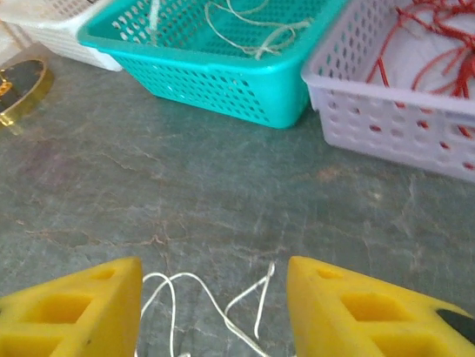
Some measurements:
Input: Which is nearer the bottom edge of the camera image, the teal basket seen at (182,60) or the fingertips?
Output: the fingertips
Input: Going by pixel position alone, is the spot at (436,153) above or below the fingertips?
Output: above
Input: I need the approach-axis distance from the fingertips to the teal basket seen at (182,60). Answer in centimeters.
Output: about 18.9 centimeters
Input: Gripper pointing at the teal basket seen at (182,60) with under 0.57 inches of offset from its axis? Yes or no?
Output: no
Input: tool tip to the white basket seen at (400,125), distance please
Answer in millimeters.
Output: about 185 millimeters
